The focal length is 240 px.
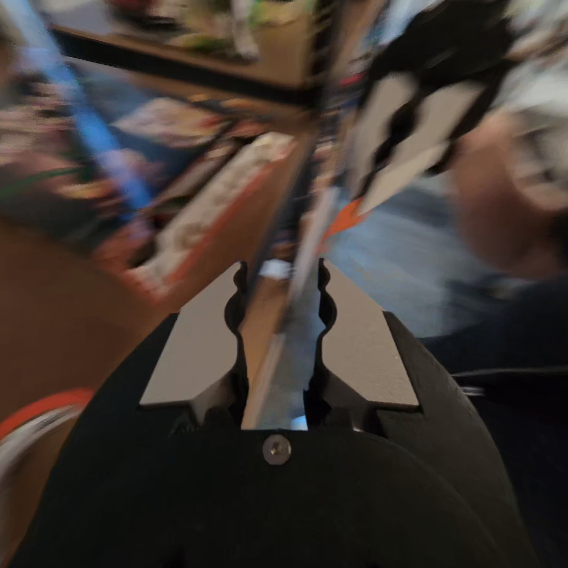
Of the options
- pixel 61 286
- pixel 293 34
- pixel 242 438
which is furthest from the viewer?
pixel 293 34

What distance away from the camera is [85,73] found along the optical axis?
264mm

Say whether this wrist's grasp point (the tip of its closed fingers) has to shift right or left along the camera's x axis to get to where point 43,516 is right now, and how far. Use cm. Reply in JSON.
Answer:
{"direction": "left", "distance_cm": 4.5}

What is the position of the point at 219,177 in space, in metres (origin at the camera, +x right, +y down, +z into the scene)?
(-0.050, -0.082, 0.184)

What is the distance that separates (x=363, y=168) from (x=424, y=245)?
194.0 cm

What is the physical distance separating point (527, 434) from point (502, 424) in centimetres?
1.6

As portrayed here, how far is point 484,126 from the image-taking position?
8.62 inches

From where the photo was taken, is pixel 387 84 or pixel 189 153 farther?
pixel 189 153

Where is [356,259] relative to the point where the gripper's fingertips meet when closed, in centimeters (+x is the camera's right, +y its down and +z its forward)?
(52.1, -15.8, 155.0)

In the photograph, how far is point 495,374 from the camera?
0.221 m

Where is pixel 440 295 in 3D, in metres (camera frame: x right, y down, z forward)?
(1.051, 0.074, 1.596)

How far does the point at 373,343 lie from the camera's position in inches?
3.13

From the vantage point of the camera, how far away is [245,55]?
0.440 metres

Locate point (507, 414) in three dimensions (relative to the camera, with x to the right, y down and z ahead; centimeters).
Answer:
(18.5, 10.8, 19.7)

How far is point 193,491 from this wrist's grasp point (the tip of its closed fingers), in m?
0.122

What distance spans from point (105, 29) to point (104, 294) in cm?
62.5

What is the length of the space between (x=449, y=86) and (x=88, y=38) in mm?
688

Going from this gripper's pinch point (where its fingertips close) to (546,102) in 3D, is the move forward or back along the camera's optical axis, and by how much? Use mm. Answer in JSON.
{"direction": "forward", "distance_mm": 2527}

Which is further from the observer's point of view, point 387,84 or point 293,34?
point 293,34

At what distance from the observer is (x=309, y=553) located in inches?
1.50

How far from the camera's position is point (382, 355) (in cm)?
7.5

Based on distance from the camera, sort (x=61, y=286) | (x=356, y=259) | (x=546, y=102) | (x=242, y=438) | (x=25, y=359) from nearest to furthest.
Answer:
(x=242, y=438) < (x=25, y=359) < (x=61, y=286) < (x=356, y=259) < (x=546, y=102)

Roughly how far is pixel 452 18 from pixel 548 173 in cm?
179.8

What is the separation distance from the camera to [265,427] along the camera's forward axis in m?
1.169

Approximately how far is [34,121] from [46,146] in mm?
44

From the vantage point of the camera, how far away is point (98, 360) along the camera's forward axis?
0.578 ft

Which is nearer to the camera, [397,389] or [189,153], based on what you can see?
[397,389]
